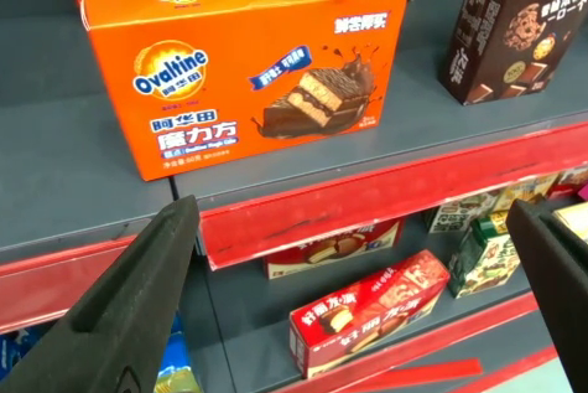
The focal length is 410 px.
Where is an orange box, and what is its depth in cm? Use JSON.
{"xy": [243, 81], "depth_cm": 23.2}
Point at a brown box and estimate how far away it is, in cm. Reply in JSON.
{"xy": [515, 45], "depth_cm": 30.1}
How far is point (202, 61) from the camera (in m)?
0.215
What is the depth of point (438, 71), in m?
0.355
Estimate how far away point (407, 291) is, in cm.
54.7
